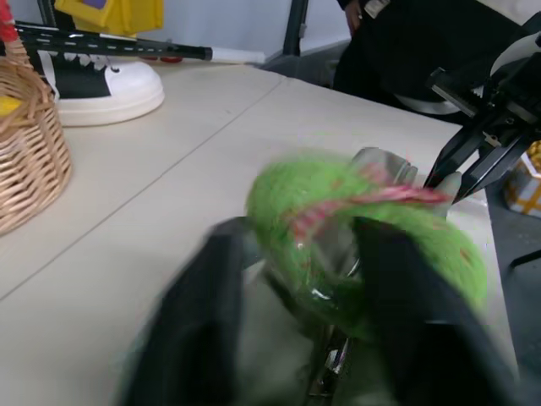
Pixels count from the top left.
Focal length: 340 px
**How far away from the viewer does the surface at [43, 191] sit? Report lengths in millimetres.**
Around 305 millimetres.

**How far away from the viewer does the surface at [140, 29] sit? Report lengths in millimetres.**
Around 643 millimetres.

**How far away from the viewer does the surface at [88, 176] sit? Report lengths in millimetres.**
Around 361 millimetres.

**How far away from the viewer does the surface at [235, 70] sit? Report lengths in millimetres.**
Around 701 millimetres.

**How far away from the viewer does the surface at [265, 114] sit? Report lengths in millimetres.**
Around 548 millimetres.

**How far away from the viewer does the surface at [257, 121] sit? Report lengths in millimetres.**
Around 523 millimetres.

